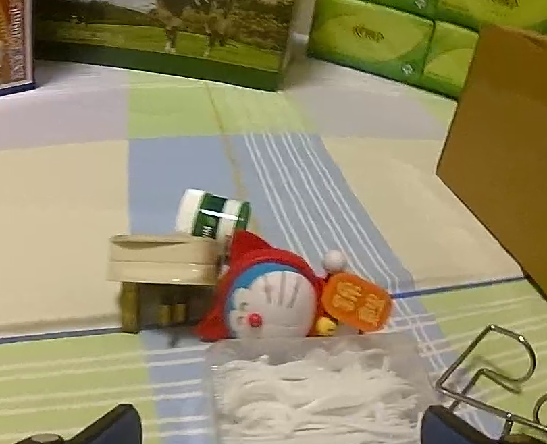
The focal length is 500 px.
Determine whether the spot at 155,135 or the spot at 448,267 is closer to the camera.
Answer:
the spot at 448,267
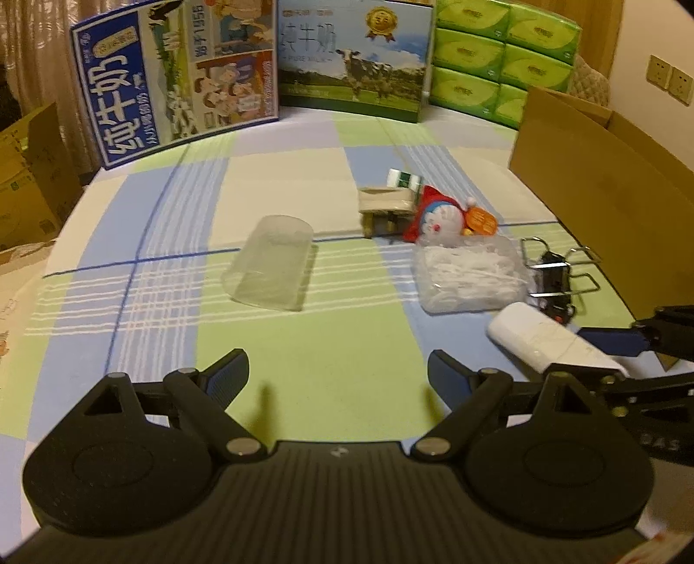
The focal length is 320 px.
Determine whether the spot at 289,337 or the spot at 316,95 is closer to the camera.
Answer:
the spot at 289,337
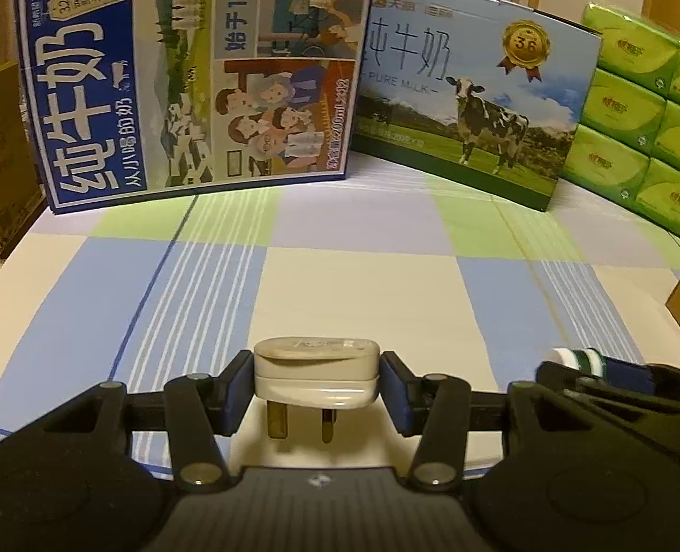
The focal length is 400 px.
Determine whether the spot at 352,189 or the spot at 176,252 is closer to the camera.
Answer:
the spot at 176,252
